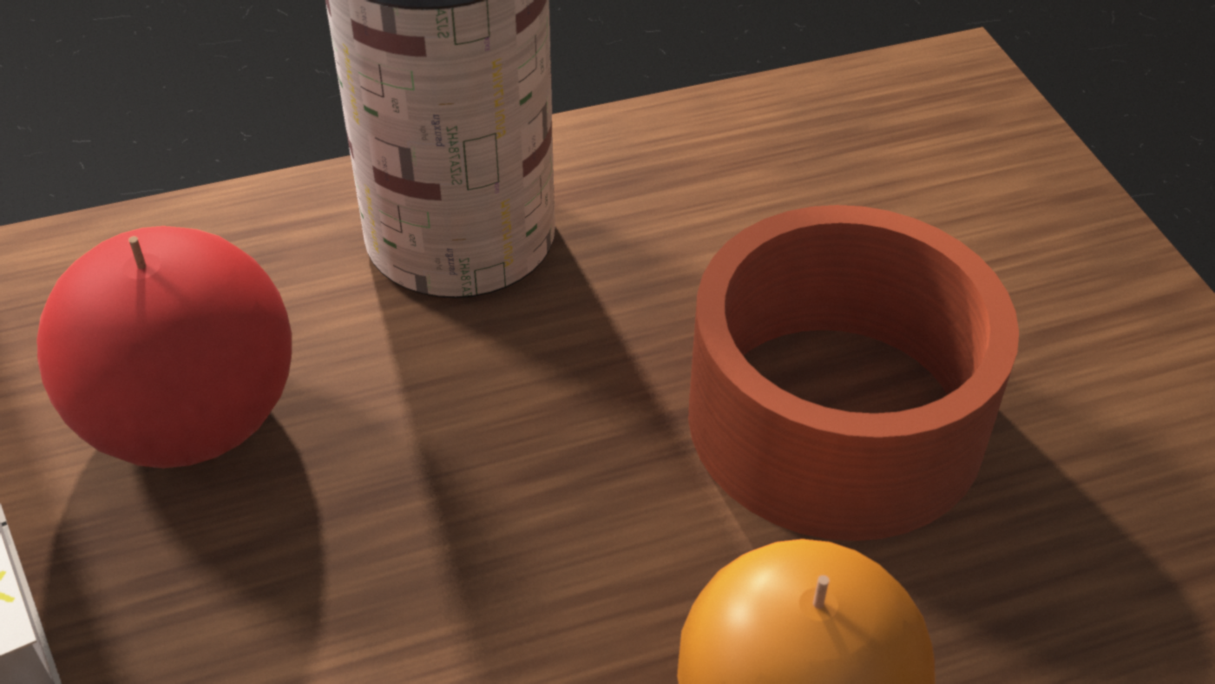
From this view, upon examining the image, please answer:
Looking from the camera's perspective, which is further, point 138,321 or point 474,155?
point 474,155

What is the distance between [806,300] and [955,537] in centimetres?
9.1

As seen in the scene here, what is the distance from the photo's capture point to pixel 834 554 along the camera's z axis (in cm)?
34.9

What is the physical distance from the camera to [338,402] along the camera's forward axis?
0.451 meters

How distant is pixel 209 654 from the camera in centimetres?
39.0

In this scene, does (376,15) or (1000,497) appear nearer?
(376,15)

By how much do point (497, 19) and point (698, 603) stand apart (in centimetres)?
17.2

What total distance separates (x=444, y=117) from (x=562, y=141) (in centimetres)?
12.2

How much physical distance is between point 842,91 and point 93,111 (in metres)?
1.292

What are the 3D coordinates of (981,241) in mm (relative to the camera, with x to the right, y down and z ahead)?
(132, -35, 504)

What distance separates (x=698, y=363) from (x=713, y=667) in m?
0.106

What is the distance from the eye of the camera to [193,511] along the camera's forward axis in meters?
0.423

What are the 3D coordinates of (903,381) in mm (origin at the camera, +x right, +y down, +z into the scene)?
(95, 13, 459)

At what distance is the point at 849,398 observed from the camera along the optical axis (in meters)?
0.454

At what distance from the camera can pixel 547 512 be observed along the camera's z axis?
42.3 centimetres

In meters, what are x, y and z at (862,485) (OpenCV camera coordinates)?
(0.071, 0.040, 0.398)

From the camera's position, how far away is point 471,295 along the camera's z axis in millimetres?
477

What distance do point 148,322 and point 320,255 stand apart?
0.113 m

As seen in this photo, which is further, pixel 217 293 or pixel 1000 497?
pixel 1000 497

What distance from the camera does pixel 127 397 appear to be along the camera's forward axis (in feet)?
1.278

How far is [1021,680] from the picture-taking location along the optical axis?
0.387m
